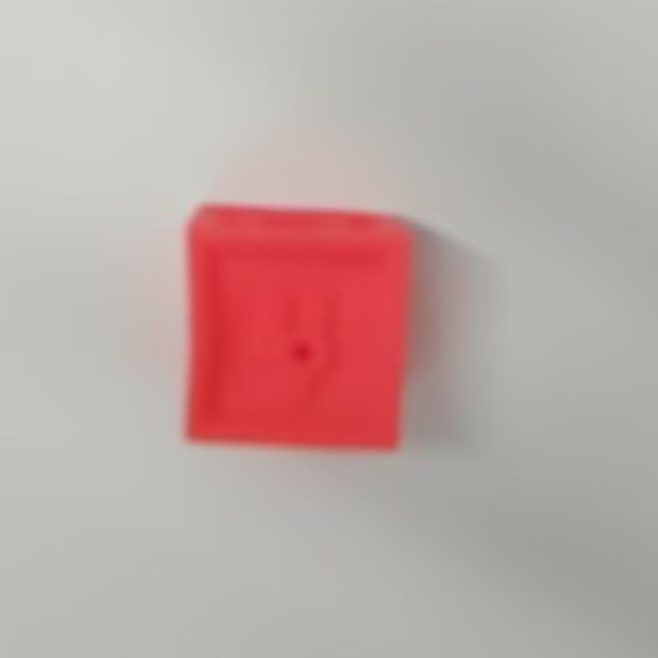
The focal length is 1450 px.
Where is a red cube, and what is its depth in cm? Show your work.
Pixel: (300, 291)
Edges: (291, 442), (303, 213)
Span in the image = √((303 − 291)² + (442 − 213)²) = 229 px
Physical span ≈ 5.7 cm
Distance = focal length × physical span ÷ span in the image = 1450 × 5.7 ÷ 229 = 36.1 cm
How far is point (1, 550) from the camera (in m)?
0.416
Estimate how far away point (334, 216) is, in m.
0.378
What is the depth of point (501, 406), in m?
0.404
